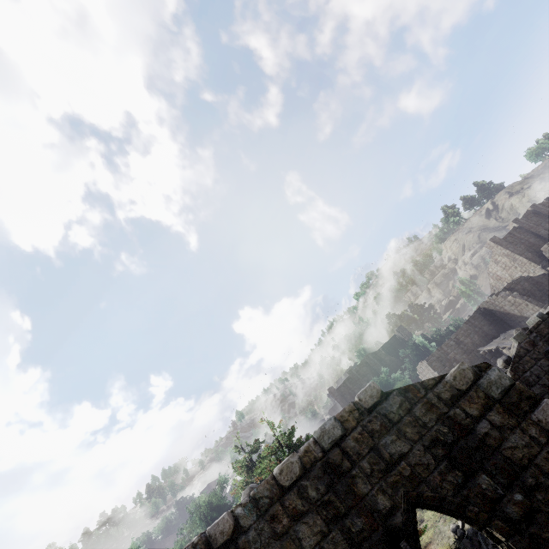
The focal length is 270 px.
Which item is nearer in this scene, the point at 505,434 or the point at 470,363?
the point at 505,434

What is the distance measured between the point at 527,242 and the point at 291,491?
152 feet

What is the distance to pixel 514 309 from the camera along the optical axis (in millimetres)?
28938

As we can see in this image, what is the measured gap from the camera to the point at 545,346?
11500mm

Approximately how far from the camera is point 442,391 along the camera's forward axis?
6.08 meters

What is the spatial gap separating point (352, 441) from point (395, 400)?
51.3 inches

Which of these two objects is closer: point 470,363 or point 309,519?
point 309,519

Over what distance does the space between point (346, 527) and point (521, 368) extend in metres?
10.6

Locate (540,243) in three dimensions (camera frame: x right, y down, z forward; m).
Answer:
(35.08, -4.12, 36.16)

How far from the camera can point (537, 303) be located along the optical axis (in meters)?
26.8

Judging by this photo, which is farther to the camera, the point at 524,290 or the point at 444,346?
the point at 524,290

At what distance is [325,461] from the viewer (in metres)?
5.85

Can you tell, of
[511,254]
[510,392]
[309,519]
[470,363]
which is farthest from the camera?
[511,254]

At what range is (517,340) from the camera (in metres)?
11.8

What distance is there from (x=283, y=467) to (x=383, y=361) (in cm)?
5149

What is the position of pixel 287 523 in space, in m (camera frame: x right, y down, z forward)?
(0.26, 4.95, 5.46)

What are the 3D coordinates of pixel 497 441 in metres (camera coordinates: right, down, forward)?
(4.43, 3.31, 5.44)

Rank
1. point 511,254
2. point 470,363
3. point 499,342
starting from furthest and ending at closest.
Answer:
point 511,254 → point 470,363 → point 499,342

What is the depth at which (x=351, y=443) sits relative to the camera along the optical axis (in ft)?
19.4

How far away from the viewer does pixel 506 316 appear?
1195 inches

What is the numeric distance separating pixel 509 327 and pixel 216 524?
36.9m

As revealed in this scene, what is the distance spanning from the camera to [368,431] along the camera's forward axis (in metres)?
5.97

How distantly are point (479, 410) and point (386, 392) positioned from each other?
1830mm
